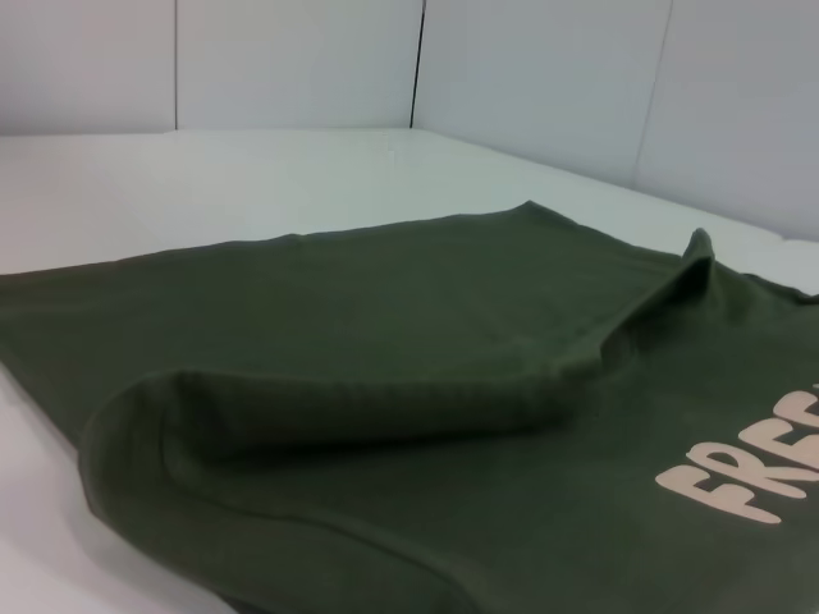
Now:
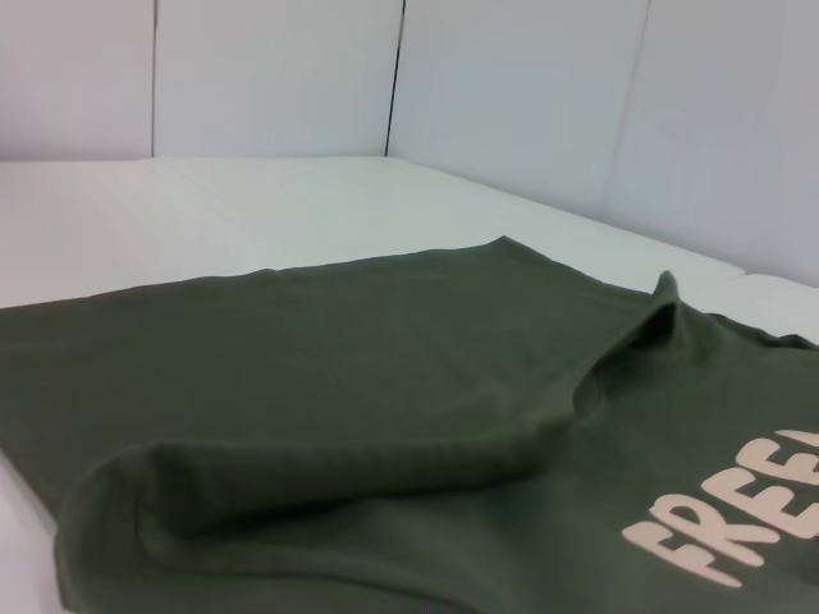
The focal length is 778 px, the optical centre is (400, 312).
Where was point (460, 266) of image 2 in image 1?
[485, 230]
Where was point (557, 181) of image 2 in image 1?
[585, 148]
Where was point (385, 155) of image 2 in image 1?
[411, 127]
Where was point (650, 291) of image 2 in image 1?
[681, 252]
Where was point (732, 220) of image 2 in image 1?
[766, 183]
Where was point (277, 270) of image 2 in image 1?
[302, 235]
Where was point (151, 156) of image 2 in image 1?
[175, 129]
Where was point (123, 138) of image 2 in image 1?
[148, 112]
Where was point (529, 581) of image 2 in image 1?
[555, 523]
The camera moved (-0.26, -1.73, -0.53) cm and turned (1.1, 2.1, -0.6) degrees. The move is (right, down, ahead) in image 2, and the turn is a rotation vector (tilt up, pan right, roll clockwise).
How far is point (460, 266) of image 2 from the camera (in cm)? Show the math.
Match in image 1: (485, 230)
Lens distortion: small
Corrected for the turn = (485, 230) rotated by (-1.1, -2.1, 0.6) degrees = (457, 246)
Parallax in y = 246 − 266 = -20 px
Pixels from centre = 246 − 312 = -66 px
Depth = (focal length × move down − pixels from centre × move ahead) / parallax = (778 × (-1.73) − (-66) × (-0.53)) / (-20) = (-1345.94 − 34.98) / (-20) = -1380.92 / (-20) = 69.0 cm
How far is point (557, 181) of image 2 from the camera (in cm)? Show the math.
Match in image 1: (585, 148)
Lens distortion: small
Corrected for the turn = (585, 148) rotated by (-1.1, -2.1, 0.6) degrees = (556, 167)
Parallax in y = 167 − 181 = -14 px
Pixels from centre = 167 − 312 = -145 px
Depth = (focal length × move down − pixels from centre × move ahead) / parallax = (778 × (-1.73) − (-145) × (-0.53)) / (-14) = (-1345.94 − 76.85) / (-14) = -1422.79 / (-14) = 101.6 cm
